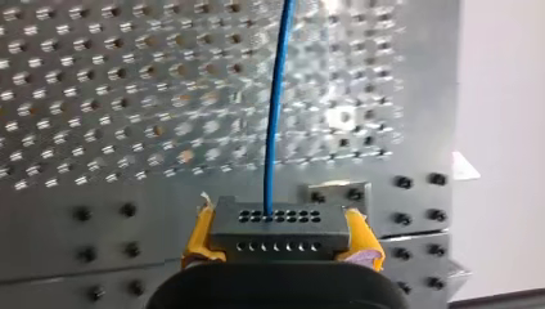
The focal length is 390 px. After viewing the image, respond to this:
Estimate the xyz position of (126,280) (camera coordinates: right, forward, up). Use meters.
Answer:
(-0.110, 0.289, -0.085)

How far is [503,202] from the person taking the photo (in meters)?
0.366

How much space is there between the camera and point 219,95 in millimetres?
277

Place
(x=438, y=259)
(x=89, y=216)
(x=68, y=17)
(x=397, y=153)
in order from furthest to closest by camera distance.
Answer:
(x=438, y=259) → (x=397, y=153) → (x=89, y=216) → (x=68, y=17)

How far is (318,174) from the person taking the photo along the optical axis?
0.299 m

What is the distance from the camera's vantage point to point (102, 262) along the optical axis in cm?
28.4

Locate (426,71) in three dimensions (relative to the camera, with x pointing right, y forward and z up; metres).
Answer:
(0.116, 0.297, 0.072)

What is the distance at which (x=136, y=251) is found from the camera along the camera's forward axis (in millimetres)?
286

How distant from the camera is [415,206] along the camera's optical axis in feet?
1.037

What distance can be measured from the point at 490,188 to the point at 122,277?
12.88 inches

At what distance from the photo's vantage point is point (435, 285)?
329 millimetres

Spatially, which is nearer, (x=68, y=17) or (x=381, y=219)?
(x=68, y=17)

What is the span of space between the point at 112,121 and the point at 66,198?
64 mm

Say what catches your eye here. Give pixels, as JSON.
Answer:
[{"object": "connector", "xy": [276, 223]}, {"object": "cable", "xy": [275, 116]}]

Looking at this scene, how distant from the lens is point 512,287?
1.297 ft

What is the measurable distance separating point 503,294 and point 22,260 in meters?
0.434

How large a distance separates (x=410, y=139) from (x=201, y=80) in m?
0.167

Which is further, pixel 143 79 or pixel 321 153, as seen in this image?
pixel 321 153
